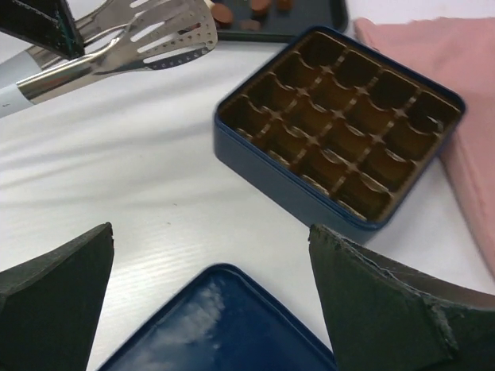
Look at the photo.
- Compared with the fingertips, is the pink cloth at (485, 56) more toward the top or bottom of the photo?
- Top
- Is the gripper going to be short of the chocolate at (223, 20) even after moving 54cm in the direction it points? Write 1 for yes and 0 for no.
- 0
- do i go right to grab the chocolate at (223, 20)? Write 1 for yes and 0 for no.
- 1
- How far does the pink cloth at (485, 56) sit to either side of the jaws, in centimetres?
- Right 31cm
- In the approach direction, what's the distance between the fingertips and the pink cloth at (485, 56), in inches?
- 11in
